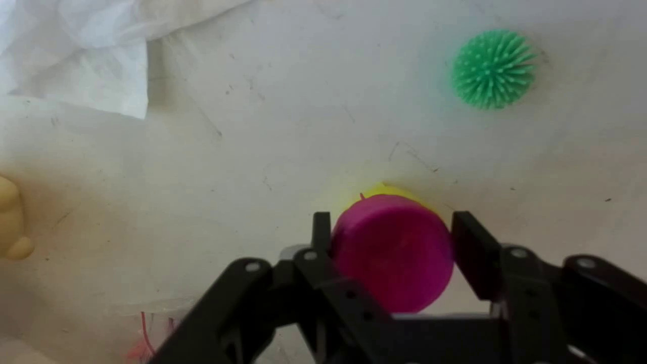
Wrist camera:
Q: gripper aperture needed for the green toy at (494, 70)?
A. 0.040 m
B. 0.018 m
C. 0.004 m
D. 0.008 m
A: A.
